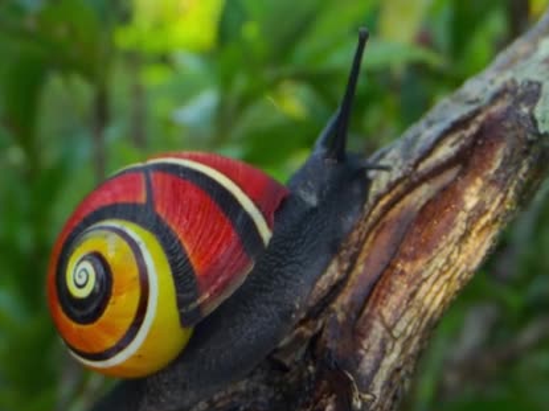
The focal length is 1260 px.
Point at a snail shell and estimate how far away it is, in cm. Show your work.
Position in the image: (156, 258)
Opposite edges: (66, 345), (249, 165)
Apparent size = sqrt((249 - 66)^2 + (345 - 165)^2) = 257 px
True size: about 2.3 cm
Depth = focal length * true size / apparent size = 1260 * 2.3 / 257 = 11.3 cm
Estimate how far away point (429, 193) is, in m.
0.104
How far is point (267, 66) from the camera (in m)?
0.145
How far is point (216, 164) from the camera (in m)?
0.117
